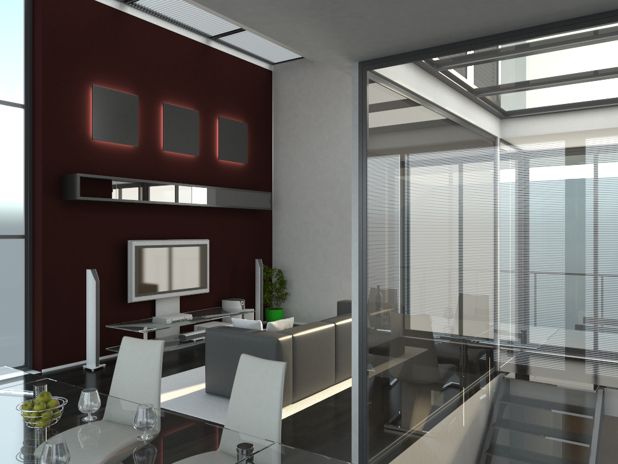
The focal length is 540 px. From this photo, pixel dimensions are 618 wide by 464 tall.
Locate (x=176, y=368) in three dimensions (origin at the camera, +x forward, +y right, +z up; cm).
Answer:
(631, -156, -161)

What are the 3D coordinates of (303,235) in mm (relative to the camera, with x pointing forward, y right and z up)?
(9249, -99, -57)

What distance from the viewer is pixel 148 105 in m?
7.37

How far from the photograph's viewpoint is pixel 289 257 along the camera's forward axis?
371 inches

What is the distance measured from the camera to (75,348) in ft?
21.2

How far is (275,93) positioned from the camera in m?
9.60

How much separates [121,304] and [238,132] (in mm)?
3401

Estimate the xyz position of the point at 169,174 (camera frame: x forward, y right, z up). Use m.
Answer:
(7.68, -2.00, 0.82)

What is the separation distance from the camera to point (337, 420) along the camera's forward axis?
15.0 ft

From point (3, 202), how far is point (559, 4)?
19.0 feet

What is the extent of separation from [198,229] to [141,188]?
1413 mm

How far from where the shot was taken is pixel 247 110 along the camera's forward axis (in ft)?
29.8

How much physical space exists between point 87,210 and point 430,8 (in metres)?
5.25

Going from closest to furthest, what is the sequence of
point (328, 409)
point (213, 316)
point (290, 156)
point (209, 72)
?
point (328, 409), point (213, 316), point (209, 72), point (290, 156)

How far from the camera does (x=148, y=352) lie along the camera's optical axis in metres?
3.17

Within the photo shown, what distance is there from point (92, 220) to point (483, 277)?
520cm

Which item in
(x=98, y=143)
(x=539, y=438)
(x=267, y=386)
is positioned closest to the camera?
(x=267, y=386)

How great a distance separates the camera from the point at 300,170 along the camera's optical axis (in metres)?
9.28

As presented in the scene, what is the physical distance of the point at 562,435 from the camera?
2.78 m

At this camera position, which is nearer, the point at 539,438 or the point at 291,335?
the point at 539,438

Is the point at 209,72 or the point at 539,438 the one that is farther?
the point at 209,72

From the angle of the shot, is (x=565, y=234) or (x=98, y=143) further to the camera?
(x=98, y=143)

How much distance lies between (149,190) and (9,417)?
4777 millimetres
